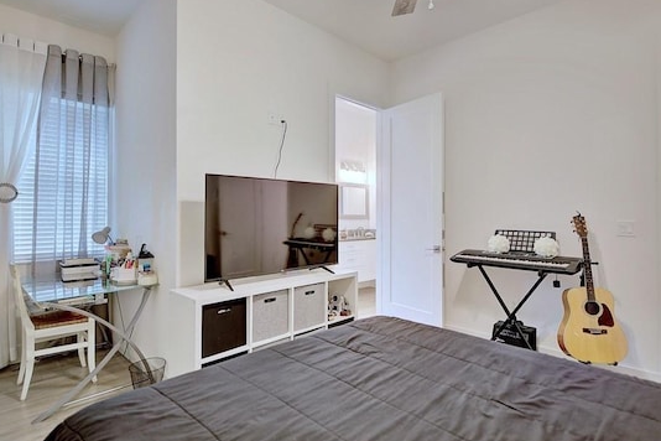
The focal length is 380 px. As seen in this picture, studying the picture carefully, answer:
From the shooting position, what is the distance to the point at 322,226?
325 cm

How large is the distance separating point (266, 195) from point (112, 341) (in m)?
2.08

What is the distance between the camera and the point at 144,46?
2.97 meters

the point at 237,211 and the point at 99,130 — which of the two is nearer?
the point at 237,211

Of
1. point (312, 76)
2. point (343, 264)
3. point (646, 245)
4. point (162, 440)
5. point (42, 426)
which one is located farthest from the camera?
point (343, 264)

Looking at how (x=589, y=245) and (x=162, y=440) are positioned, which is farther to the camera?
(x=589, y=245)

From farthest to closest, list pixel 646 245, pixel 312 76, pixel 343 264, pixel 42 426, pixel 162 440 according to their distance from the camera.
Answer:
pixel 343 264 > pixel 312 76 > pixel 646 245 > pixel 42 426 > pixel 162 440

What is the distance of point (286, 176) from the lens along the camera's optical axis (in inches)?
126

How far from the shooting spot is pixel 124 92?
10.9 ft

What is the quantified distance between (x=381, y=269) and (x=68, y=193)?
3.00m

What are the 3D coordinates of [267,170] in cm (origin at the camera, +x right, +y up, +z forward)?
(-51, 41, 306)

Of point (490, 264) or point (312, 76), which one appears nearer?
point (490, 264)

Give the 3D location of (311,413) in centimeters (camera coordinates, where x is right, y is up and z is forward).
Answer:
(-5, -53, 106)

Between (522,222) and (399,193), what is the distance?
1196 millimetres

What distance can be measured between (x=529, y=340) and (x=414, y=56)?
9.70ft

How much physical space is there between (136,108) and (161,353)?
1.93m

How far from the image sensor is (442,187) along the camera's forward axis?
11.4ft

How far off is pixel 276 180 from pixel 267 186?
10 cm

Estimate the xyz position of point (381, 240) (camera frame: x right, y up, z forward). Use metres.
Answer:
(0.56, -0.22, 4.06)

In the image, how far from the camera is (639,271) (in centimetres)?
266

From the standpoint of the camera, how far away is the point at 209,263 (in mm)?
2489

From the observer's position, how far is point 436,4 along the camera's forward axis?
2987mm

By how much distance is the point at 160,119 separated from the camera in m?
2.72
